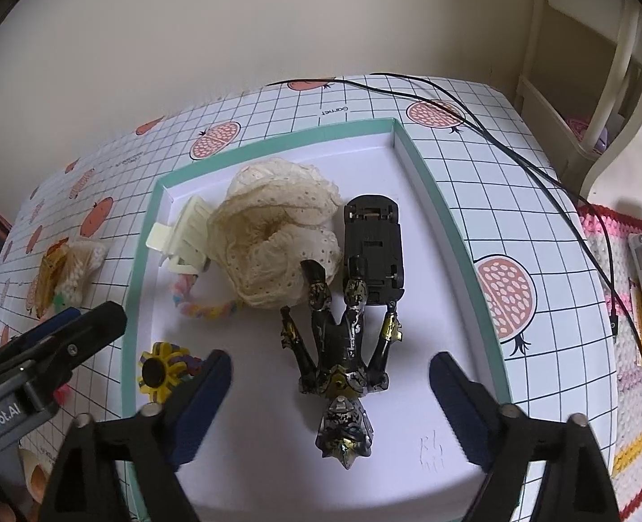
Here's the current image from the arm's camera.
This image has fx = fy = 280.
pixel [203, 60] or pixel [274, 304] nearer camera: Pixel [274, 304]
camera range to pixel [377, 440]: 5.1 in
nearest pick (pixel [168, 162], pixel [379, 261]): Pixel [379, 261]
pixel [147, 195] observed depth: 10.6 in
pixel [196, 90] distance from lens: 15.6 in
